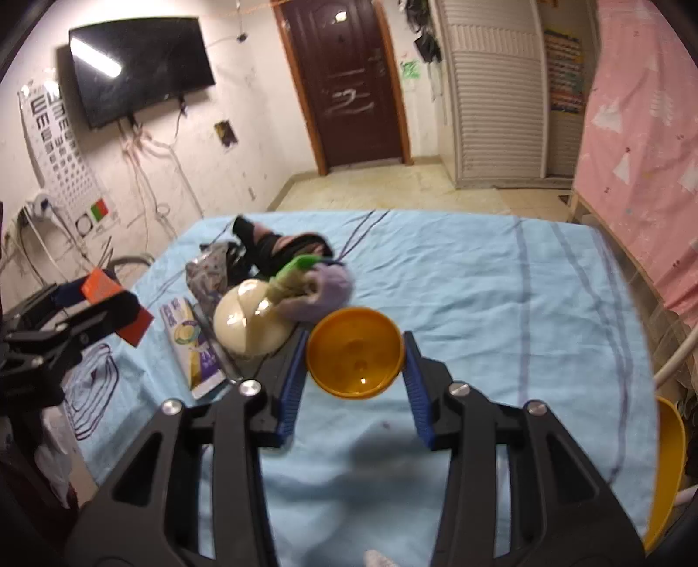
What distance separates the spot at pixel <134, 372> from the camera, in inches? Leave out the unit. 7.1
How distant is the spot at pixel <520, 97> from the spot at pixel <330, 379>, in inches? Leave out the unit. 80.9
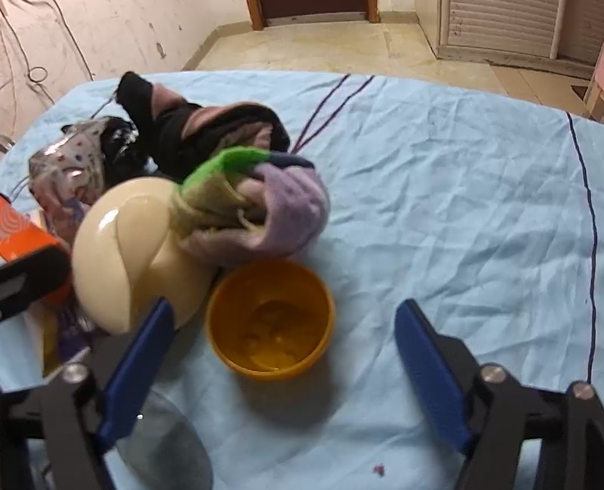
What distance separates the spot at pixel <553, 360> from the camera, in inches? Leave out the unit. 4.0
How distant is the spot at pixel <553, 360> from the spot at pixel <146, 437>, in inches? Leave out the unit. 6.1
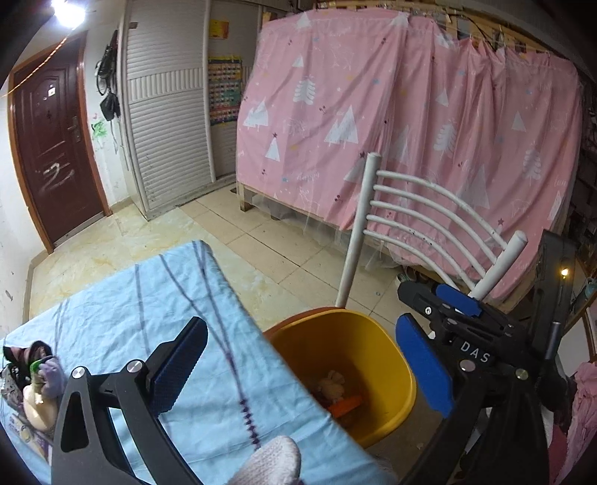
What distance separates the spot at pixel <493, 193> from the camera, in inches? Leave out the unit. 29.8
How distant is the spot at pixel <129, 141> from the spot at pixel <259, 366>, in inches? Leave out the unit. 73.8
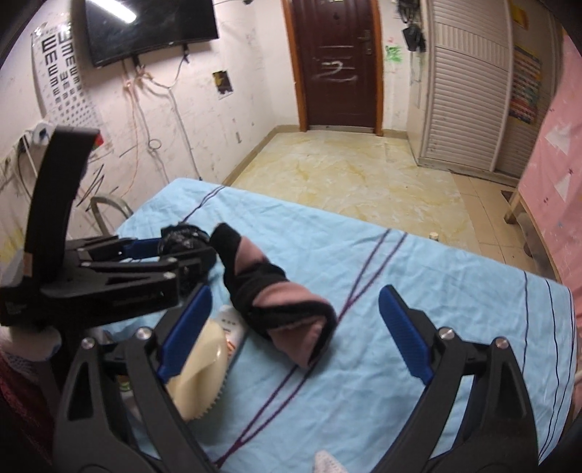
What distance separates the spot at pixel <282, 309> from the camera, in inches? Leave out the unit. 4.8
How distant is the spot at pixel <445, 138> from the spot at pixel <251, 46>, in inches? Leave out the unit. 74.7
